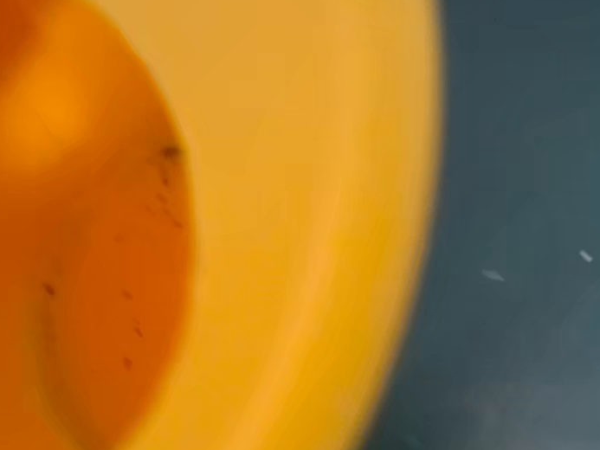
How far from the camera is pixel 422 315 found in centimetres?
15.3

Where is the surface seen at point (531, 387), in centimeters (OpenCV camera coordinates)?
(6.2, 4.0, 14.5)

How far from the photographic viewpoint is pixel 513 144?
0.159 meters

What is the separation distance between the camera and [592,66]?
160 millimetres

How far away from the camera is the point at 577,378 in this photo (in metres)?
0.143

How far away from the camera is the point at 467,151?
0.160 metres

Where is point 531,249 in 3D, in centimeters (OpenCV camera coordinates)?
(6.2, 0.7, 15.2)

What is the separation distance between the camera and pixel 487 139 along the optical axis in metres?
0.160

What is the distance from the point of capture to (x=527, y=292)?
15.0cm

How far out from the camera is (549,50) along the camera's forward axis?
16.3 cm

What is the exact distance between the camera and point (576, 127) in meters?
0.157
